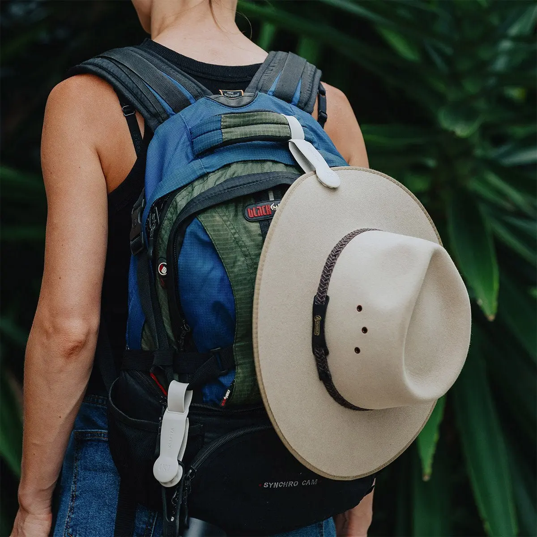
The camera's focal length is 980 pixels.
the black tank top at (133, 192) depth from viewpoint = 122.7 cm
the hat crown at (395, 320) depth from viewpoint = 108.1 cm
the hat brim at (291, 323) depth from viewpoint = 112.7 cm
